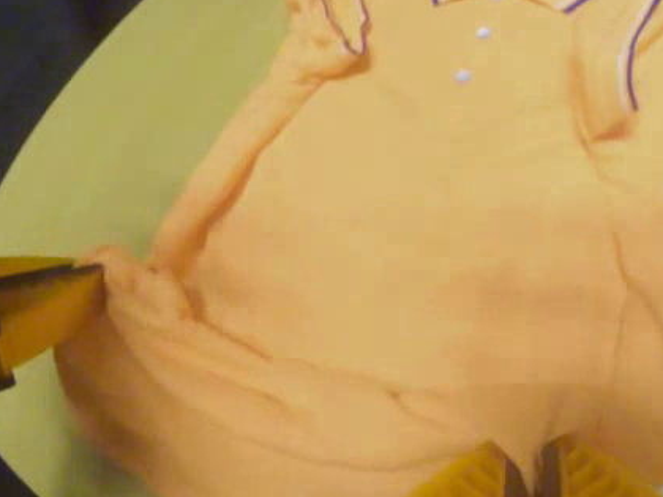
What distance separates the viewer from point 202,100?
392mm

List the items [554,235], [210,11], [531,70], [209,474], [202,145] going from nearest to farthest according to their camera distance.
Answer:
[554,235] → [209,474] → [531,70] → [202,145] → [210,11]

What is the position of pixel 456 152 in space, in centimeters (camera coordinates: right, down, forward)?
(6.3, -5.6, 25.0)

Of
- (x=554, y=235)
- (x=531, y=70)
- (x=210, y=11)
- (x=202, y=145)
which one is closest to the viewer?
(x=554, y=235)

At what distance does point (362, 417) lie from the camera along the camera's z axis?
0.667 feet

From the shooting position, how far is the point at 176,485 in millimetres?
237

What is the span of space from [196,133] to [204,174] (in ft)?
0.243

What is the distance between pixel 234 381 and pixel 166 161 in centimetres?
21.0

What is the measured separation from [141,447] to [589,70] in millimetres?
329

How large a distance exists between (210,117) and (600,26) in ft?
0.931

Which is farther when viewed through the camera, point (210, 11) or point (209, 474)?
point (210, 11)

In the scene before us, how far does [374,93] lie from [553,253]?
0.536 ft

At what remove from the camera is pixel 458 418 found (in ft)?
0.611

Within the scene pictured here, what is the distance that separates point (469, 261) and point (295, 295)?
8.8 centimetres

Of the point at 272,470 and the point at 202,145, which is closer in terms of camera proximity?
the point at 272,470

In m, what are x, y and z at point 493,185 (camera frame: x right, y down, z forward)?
(0.077, -0.035, 0.230)

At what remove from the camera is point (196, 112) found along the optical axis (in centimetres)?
38.6

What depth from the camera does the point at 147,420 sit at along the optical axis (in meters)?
0.259

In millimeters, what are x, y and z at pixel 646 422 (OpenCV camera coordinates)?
(113, 79, 154)

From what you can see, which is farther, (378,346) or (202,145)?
(202,145)

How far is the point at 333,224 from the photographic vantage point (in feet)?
0.856

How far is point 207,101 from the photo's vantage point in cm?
38.6

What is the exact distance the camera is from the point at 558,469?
0.377 ft
